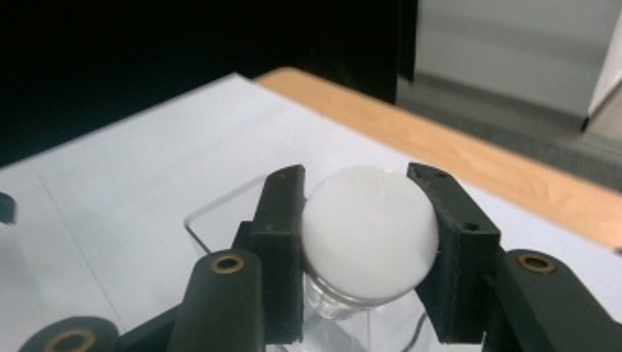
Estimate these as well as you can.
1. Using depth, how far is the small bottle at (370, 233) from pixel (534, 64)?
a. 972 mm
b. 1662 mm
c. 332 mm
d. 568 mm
b.
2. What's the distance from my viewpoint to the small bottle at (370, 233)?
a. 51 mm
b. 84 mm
b.
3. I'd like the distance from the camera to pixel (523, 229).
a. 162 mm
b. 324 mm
b.
